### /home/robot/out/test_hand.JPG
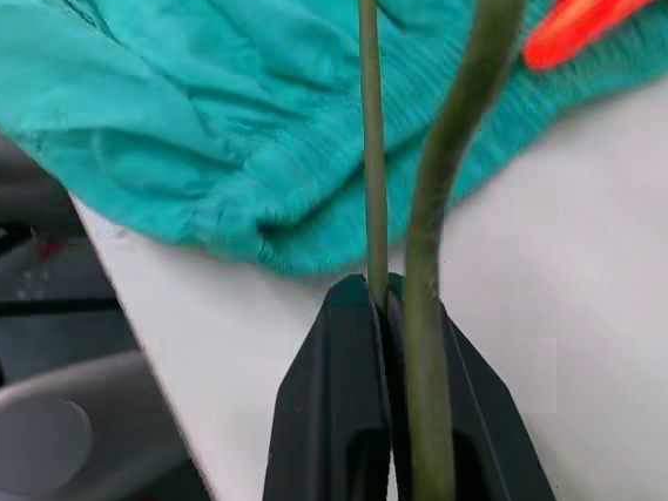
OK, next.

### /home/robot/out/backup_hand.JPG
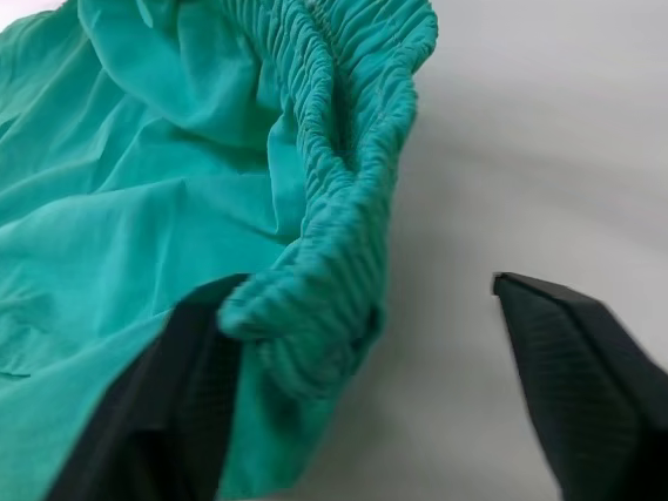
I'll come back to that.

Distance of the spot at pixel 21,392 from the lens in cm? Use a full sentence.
The camera sees the spot at pixel 21,392 at a depth of 13.9 cm.

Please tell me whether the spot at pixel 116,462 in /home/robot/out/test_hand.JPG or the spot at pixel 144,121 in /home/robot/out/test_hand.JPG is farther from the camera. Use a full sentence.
Between the spot at pixel 116,462 in /home/robot/out/test_hand.JPG and the spot at pixel 144,121 in /home/robot/out/test_hand.JPG, the one lying at greater depth is the spot at pixel 116,462 in /home/robot/out/test_hand.JPG.

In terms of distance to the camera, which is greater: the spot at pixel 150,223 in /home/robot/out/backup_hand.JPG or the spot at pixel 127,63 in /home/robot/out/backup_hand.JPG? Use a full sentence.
Between the spot at pixel 150,223 in /home/robot/out/backup_hand.JPG and the spot at pixel 127,63 in /home/robot/out/backup_hand.JPG, the object deeper in the scene is the spot at pixel 127,63 in /home/robot/out/backup_hand.JPG.

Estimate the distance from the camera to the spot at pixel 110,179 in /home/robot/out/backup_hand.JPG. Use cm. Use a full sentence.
From where the picture was taken, the spot at pixel 110,179 in /home/robot/out/backup_hand.JPG is about 17.3 cm away.

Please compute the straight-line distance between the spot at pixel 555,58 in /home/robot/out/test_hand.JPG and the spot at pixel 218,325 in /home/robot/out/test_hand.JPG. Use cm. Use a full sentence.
The estimated distance from the spot at pixel 218,325 in /home/robot/out/test_hand.JPG to the spot at pixel 555,58 in /home/robot/out/test_hand.JPG is 12.8 cm.

